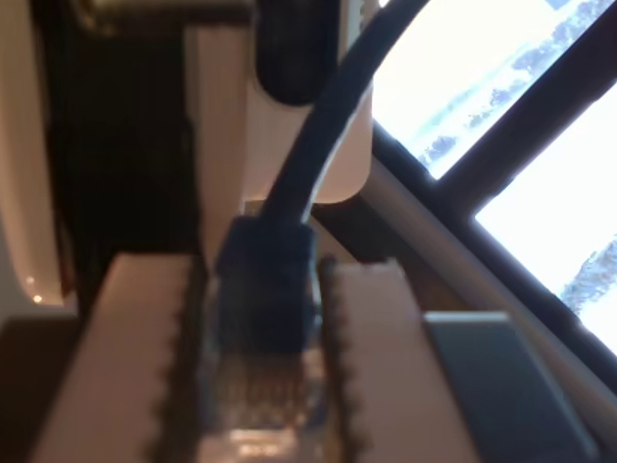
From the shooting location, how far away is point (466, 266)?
8.515 ft

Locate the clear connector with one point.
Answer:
[259, 406]

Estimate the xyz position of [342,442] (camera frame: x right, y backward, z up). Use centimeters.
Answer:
(0.3, -8.3, -1.9)

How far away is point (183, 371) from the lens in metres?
0.092

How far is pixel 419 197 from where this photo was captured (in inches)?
103.46

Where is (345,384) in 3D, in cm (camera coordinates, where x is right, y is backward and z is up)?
(0.4, -9.0, -1.5)

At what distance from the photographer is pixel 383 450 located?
0.079 m

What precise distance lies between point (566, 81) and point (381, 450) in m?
2.416

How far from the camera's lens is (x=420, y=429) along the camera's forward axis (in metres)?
0.083

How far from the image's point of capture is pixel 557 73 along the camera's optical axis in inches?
93.46

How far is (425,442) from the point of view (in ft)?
0.264

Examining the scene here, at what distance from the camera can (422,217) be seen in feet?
8.499
